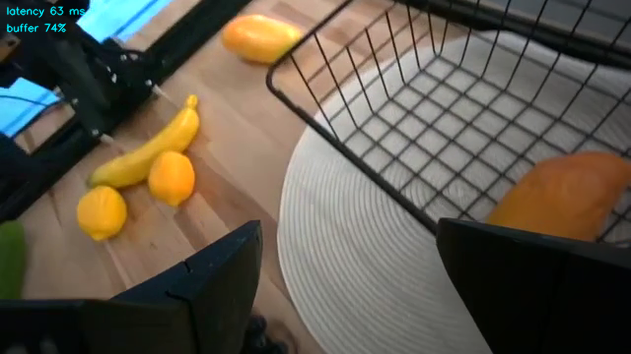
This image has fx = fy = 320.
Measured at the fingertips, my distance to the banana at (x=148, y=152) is 378 millimetres.
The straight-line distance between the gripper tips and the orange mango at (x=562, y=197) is 195 millimetres.
